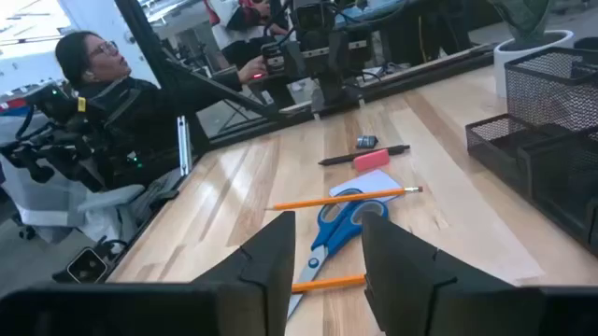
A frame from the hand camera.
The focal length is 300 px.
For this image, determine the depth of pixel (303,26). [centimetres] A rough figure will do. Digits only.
50
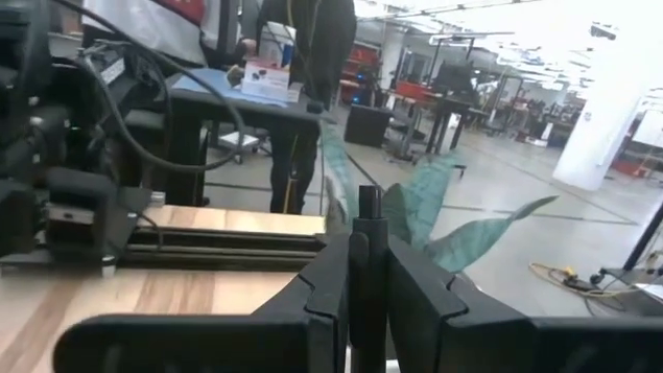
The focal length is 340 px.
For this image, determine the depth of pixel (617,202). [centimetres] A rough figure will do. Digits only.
419
